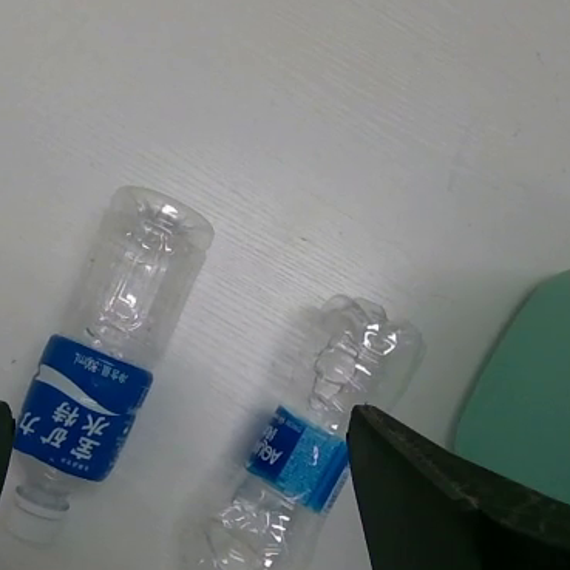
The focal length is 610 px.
Relative to my gripper, is the bottle at (91, 382) on the left or the right? Tell me briefly. Answer: Easy: left.
fingertips to the bottle at (91, 382), forward component along the approach axis only? Tell me briefly. Answer: Estimated 11.1 centimeters.
